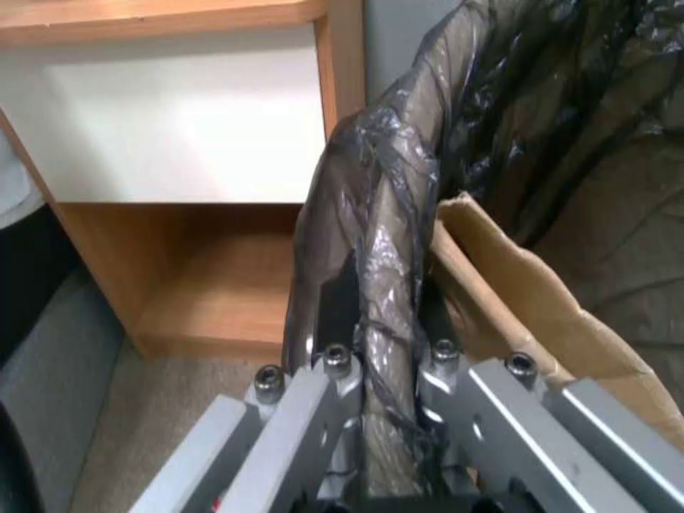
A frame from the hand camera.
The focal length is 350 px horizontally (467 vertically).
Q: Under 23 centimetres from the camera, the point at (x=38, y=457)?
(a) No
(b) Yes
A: (a) No
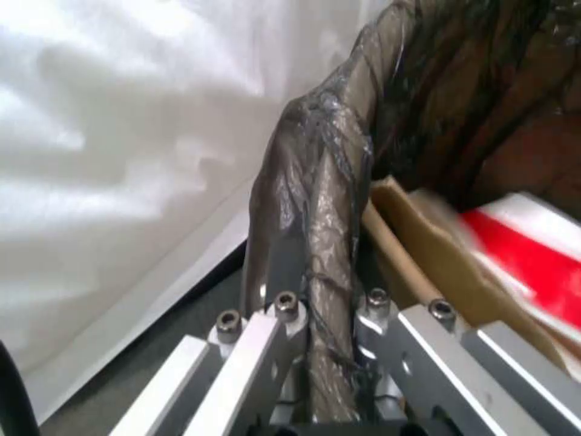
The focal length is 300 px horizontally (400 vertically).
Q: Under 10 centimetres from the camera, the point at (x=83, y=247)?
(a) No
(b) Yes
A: (a) No
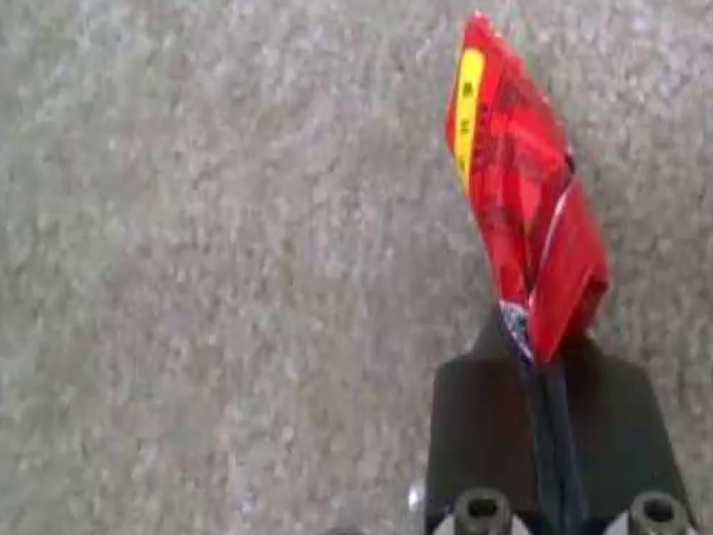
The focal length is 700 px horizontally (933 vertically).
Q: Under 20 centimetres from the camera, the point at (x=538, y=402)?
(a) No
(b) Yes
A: (b) Yes
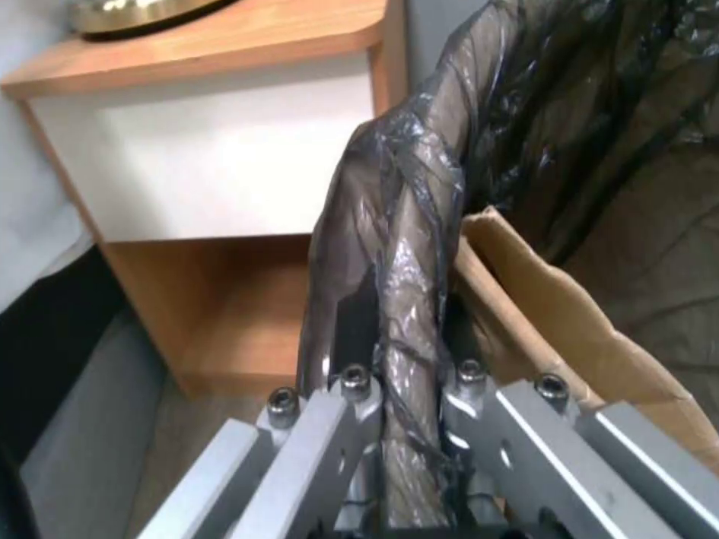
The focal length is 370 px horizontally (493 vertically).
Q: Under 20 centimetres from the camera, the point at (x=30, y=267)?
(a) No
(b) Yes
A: (a) No
